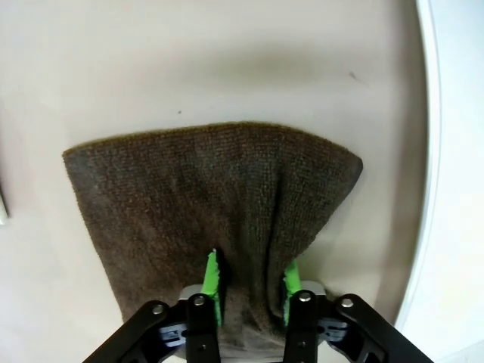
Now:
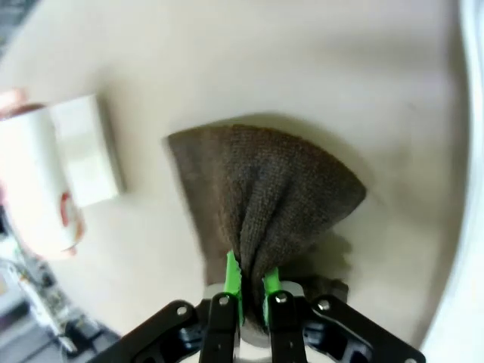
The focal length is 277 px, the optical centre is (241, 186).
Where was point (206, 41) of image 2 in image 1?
[107, 13]
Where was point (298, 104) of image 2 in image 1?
[218, 80]
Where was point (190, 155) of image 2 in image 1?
[83, 158]
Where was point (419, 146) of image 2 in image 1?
[362, 119]
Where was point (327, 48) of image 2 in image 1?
[255, 13]
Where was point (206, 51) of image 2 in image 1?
[105, 25]
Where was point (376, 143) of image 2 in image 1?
[315, 119]
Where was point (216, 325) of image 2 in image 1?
on the gripper
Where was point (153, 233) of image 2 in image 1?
[49, 265]
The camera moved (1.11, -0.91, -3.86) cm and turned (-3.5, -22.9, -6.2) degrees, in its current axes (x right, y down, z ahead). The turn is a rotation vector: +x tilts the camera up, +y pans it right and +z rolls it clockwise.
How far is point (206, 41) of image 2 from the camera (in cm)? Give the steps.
In image 1: (107, 13)
Lens distortion: too large to triangulate
Depth by eye: about 16.6 cm
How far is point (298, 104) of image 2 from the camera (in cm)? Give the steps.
In image 1: (218, 80)
Lens distortion: too large to triangulate
Depth by eye: about 15.5 cm
